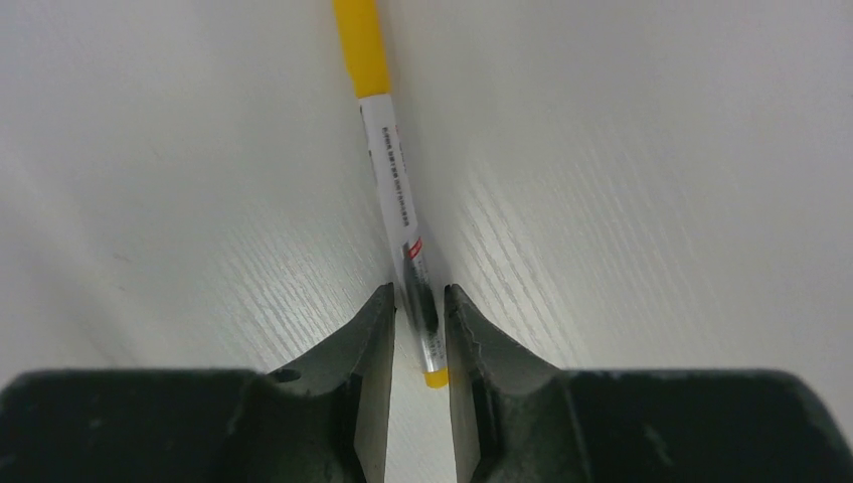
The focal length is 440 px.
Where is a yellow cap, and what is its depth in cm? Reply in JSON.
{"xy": [377, 83], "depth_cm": 13.0}
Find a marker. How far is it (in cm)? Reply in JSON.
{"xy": [377, 121], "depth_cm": 13.1}
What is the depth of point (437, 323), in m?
0.154
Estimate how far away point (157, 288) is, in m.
0.150
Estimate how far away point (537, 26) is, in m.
0.137
